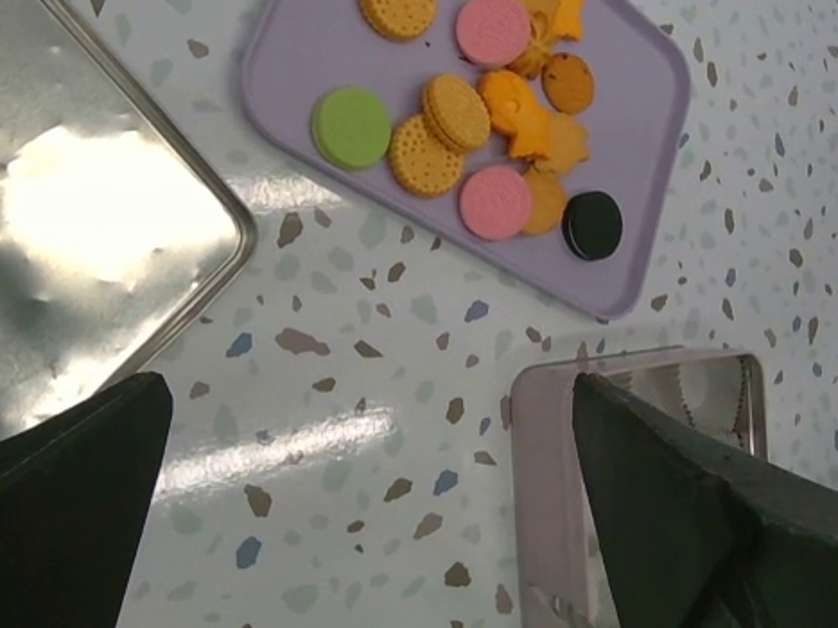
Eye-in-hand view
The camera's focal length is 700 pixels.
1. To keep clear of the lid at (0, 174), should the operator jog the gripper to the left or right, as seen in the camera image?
Right
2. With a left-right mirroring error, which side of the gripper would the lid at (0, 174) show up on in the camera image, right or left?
Right
